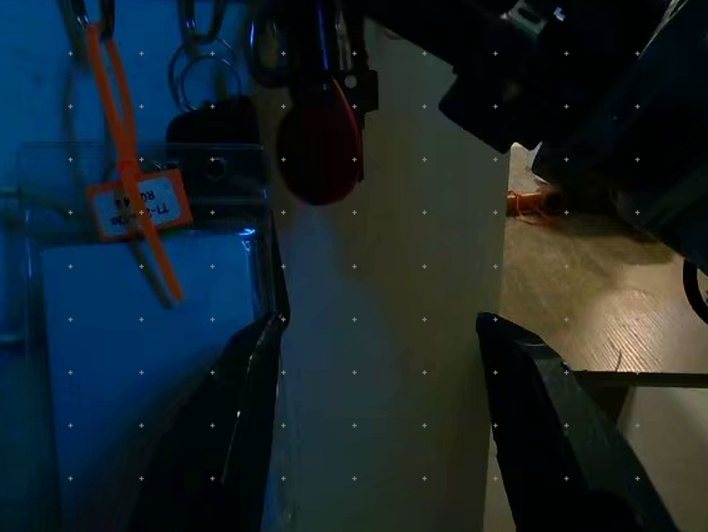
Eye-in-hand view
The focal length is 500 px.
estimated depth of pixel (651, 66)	107 mm.
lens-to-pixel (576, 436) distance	70 mm.
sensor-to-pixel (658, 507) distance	62 mm.
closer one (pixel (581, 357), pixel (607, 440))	Pixel (607, 440).
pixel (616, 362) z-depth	427 mm.
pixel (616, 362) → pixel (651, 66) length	380 mm.
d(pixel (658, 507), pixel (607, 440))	10 mm.
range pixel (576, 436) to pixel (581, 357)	406 mm.
